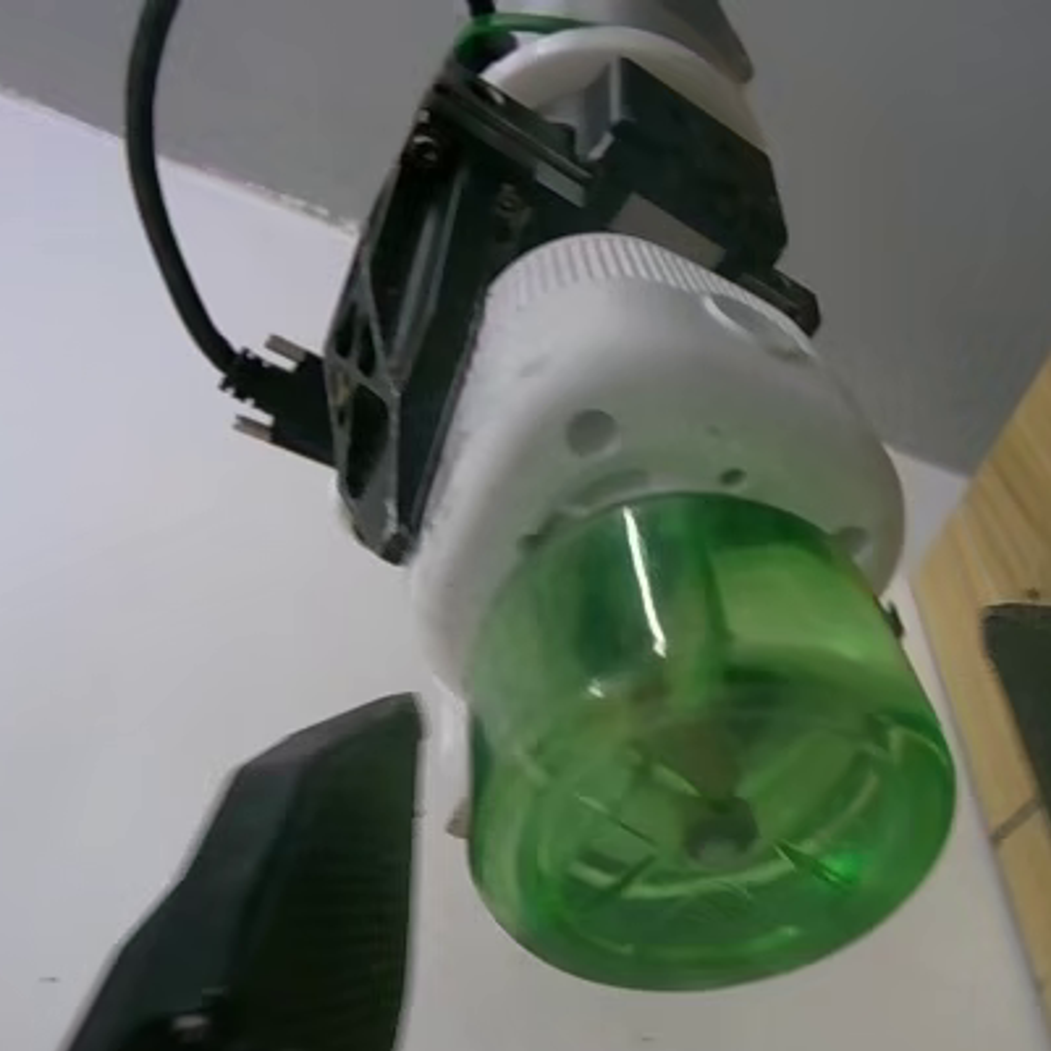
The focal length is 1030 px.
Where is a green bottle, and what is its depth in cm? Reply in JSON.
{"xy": [787, 732], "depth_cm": 9.4}
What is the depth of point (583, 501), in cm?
10.8
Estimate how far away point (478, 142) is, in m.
0.150
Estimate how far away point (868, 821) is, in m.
0.102
